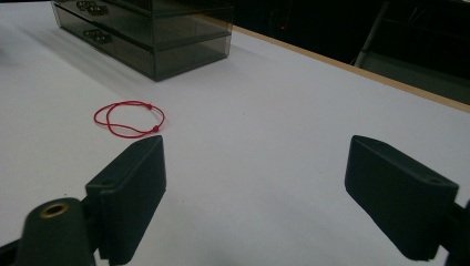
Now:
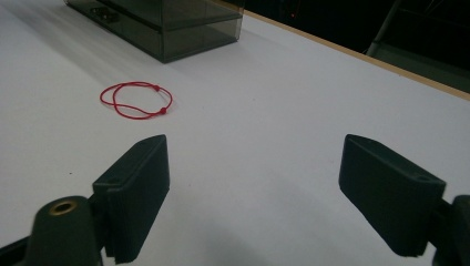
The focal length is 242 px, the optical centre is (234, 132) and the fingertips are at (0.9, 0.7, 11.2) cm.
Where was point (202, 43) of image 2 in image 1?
[193, 61]
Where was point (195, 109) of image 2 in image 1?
[187, 125]
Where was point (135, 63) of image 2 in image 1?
[128, 83]
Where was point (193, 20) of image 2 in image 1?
[183, 39]
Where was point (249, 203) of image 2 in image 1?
[244, 216]
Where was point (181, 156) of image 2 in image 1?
[174, 173]
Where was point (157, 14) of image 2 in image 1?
[149, 35]
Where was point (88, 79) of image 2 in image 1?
[82, 100]
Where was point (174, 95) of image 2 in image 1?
[166, 113]
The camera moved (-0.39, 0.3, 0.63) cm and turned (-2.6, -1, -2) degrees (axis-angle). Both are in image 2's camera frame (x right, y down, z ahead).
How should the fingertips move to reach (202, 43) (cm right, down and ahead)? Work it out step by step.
Match in image 1: (193, 61)
Lens distortion: small
With the camera's turn undone = (193, 61) rotated by (2.6, 1, 2) degrees = (199, 48)
Disparity in y = 48 - 43 = 5 px, too small to triangulate
Depth by eye: about 29.6 cm
Right of the camera = (x - centre x) * depth / focal length = (202 - 234) * 29.6 / 242 = -3.9 cm
Down from the camera = (y - centre y) * depth / focal length = (43 - 132) * 29.6 / 242 = -10.9 cm
Offset = (right, down, depth) - fingertips = (-3.9, -10.9, 29.6) - (0.9, 0.7, 11.2) = (-4.8, -11.6, 18.4) cm
If I closed now, would that point be between the fingertips? no
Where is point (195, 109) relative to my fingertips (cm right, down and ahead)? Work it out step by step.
Match in image 1: (187, 125)
Lens distortion: small
With the camera's turn undone = (187, 125) rotated by (2.6, 1, 2) degrees = (192, 112)
Disparity in x = 192 - 195 = -3 px, too small to triangulate
Depth by eye: about 21.5 cm
Right of the camera = (x - centre x) * depth / focal length = (195 - 234) * 21.5 / 242 = -3.5 cm
Down from the camera = (y - centre y) * depth / focal length = (109 - 132) * 21.5 / 242 = -2.0 cm
Offset = (right, down, depth) - fingertips = (-3.5, -2.0, 21.5) - (0.9, 0.7, 11.2) = (-4.4, -2.7, 10.3) cm
If I closed now, would that point be between the fingertips? no
